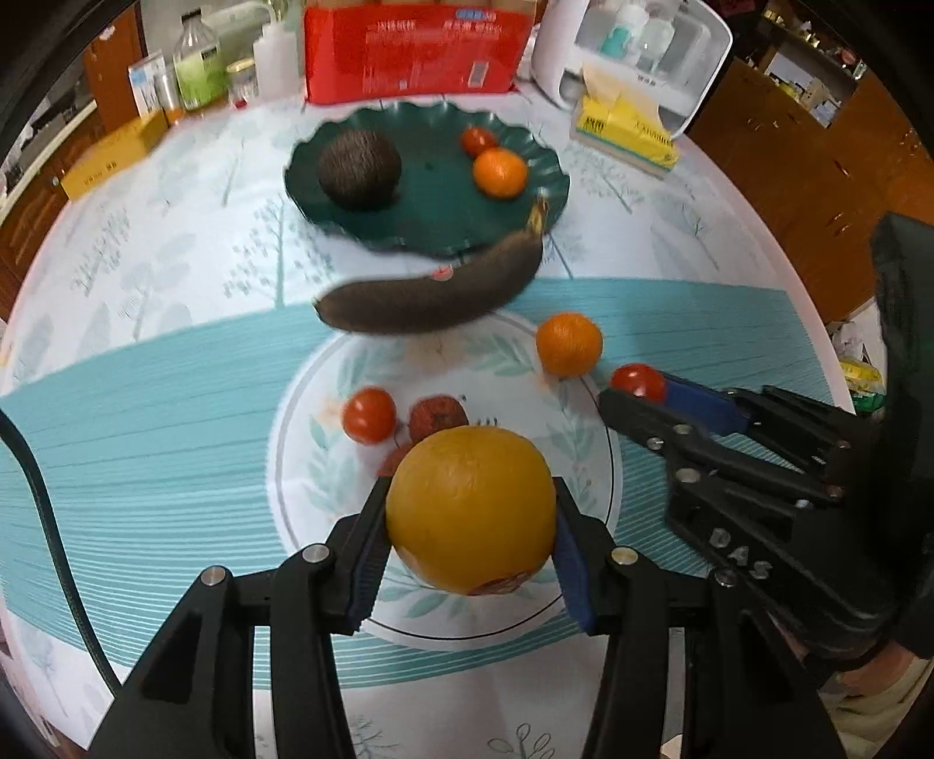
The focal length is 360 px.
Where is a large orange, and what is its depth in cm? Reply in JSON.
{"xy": [471, 512], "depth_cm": 8.4}
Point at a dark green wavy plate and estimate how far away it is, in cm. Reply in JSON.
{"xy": [439, 214], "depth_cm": 24.7}
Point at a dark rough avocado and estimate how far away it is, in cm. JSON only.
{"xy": [361, 164], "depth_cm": 19.5}
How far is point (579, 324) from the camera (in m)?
0.194
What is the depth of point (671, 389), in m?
0.150
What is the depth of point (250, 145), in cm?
27.0
